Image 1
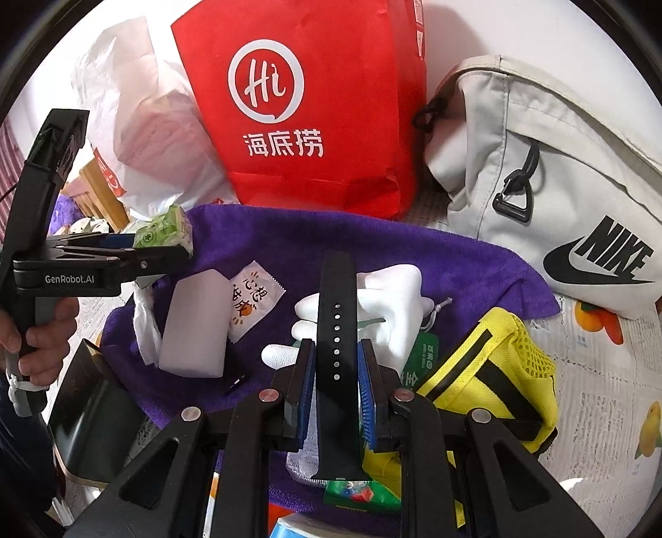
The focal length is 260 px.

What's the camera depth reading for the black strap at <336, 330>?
0.128 m
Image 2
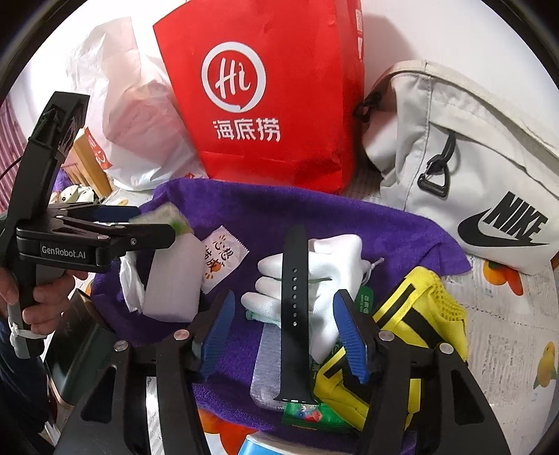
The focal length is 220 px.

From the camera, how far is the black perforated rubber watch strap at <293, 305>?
0.140 m
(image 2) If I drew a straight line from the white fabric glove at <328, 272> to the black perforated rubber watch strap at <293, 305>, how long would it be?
0.032 m
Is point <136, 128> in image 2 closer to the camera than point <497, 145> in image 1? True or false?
false
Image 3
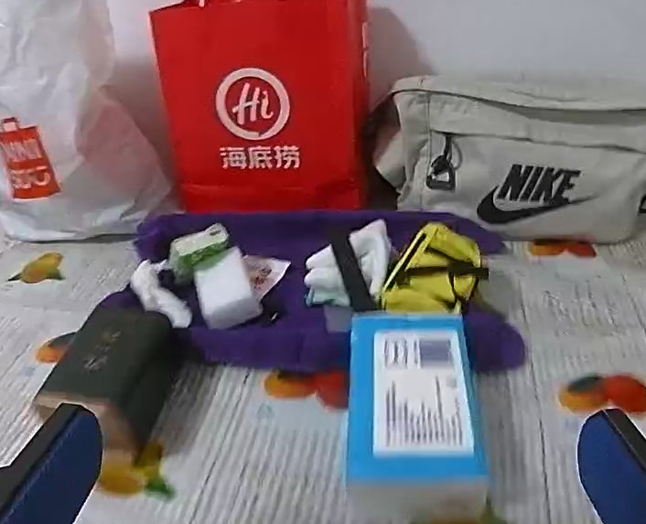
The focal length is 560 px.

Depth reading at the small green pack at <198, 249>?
0.550 m
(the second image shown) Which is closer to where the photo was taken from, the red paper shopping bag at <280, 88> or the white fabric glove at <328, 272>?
the white fabric glove
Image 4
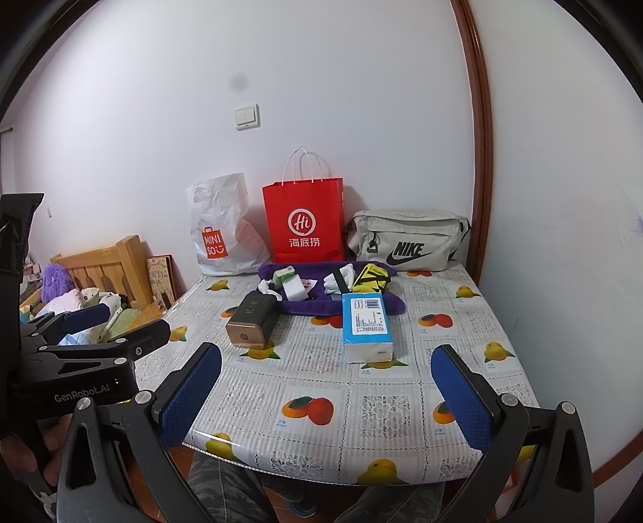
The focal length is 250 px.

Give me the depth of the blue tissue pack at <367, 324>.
0.458 m
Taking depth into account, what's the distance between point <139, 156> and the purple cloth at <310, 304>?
1.016 m
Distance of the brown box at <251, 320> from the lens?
0.482 m
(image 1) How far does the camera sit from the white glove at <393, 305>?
0.125 m
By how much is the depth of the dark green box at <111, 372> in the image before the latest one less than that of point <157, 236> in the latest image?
0.543 m
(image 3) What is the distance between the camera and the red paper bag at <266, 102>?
0.613 m
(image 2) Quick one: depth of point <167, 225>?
0.150 m
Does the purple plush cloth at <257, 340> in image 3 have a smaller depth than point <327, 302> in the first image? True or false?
false
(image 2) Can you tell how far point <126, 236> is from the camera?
0.113 m
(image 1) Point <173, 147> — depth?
0.245 m
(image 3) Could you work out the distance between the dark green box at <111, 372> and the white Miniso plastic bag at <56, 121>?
0.327 m
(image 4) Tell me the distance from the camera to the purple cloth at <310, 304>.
0.575 m
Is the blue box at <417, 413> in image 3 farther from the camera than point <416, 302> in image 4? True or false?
false
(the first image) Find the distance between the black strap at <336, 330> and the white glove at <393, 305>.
0.031 m
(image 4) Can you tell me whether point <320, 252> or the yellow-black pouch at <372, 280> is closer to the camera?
the yellow-black pouch at <372, 280>
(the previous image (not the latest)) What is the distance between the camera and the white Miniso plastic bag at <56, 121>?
0.573 m
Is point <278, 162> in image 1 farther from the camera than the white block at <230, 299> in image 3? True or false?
false
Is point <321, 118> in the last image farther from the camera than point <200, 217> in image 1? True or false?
true
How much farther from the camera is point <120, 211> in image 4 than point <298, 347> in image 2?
0.776 m
